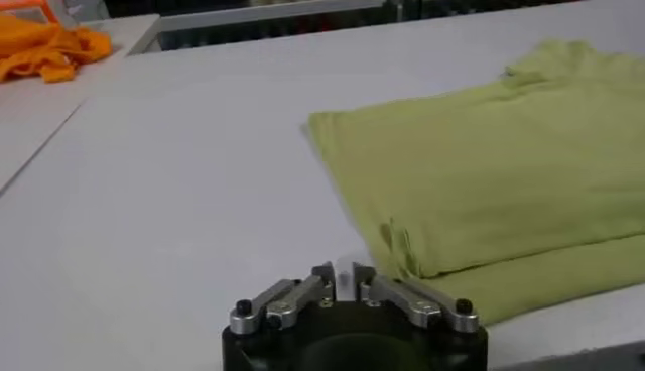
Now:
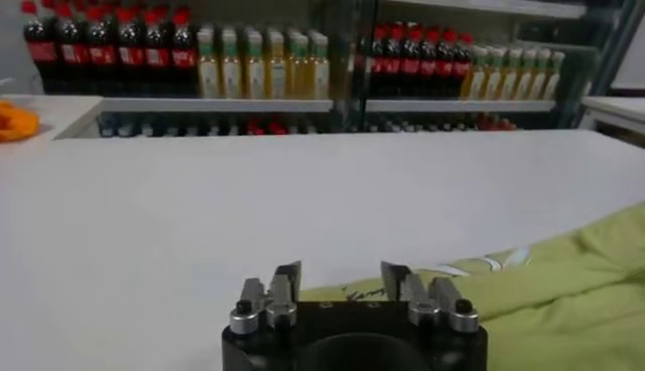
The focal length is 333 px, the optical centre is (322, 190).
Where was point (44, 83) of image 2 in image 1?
[108, 7]
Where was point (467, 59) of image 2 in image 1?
out of view
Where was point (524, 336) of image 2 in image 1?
[557, 199]
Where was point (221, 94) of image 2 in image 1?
[268, 1]
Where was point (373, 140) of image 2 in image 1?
[427, 27]
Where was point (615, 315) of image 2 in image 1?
out of view
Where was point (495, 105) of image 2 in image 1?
out of view
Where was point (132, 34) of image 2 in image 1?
out of view
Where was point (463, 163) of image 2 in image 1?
[528, 43]
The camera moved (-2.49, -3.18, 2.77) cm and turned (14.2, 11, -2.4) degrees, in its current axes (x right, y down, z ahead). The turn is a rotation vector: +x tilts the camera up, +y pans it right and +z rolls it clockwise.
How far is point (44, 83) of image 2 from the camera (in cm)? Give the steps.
Match in image 1: (108, 7)
Lens distortion: small
Without the rotation = (108, 7) rotated by (-14.2, -11, 2.4) degrees = (42, 75)
Shift in y = 75 - 83 = -8 px, too small to triangulate
Estimated depth ≈ 91.5 cm
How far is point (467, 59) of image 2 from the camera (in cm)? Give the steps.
Match in image 1: out of view, so can't triangulate
Estimated depth ≈ 121.9 cm
